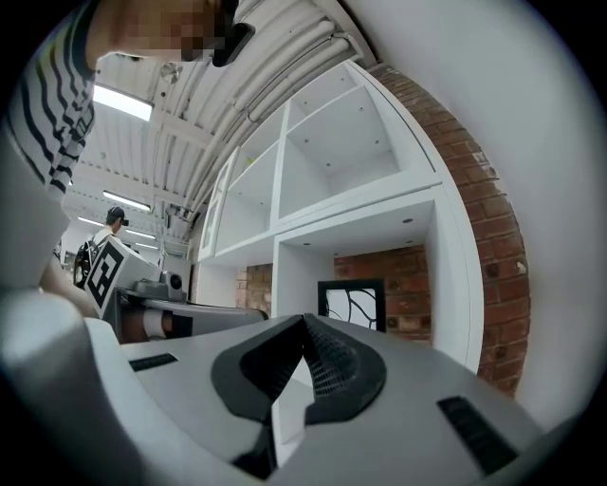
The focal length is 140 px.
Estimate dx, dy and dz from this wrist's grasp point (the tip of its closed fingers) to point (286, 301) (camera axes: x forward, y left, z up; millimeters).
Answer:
(158, 26, -66)

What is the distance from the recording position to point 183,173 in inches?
80.55

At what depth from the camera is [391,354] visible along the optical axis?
0.151ft

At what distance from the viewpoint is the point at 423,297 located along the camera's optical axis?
0.316m

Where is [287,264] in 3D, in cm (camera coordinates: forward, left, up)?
(28.7, 3.2, -4.9)

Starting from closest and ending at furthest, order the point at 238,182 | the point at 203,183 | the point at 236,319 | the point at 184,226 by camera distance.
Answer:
the point at 236,319 → the point at 238,182 → the point at 203,183 → the point at 184,226

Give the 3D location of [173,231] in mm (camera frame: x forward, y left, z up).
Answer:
(3418, 3931, 275)

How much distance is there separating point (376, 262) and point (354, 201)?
12.60 inches

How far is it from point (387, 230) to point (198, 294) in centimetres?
93.1

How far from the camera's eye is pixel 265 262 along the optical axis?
2.156 ft

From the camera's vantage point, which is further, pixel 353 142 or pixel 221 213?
pixel 221 213

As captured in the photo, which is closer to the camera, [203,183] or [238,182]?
[238,182]

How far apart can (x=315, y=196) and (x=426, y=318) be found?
48.8cm

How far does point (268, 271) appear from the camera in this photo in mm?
789

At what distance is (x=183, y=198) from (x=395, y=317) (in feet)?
13.478

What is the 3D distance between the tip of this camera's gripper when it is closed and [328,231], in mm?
145

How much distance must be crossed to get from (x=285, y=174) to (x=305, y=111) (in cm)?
46.3

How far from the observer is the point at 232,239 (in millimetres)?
628

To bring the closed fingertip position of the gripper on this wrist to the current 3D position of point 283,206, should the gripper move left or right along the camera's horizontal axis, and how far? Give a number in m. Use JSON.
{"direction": "left", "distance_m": 0.039}

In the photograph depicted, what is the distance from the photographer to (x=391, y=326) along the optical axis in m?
0.352

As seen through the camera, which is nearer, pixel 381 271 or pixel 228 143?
pixel 381 271

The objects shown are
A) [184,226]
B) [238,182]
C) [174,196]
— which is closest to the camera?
[238,182]

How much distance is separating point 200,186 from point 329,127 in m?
2.638

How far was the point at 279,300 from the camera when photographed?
252 mm

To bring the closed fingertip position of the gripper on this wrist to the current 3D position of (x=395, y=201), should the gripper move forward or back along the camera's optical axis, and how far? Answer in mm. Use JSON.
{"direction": "forward", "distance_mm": 49}

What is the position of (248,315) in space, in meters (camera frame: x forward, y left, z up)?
(0.098, 0.042, -0.058)

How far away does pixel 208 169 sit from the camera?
1.867 m
